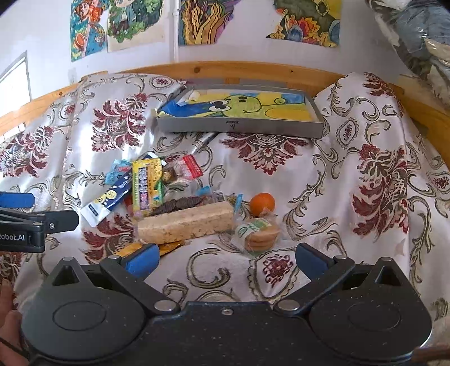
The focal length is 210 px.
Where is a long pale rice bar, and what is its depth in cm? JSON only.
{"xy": [186, 224], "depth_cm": 25.4}
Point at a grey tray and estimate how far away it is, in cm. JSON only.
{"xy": [239, 127], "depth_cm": 40.2}
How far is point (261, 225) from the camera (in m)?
0.24
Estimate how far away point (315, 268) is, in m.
0.10
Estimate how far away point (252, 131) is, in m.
0.41
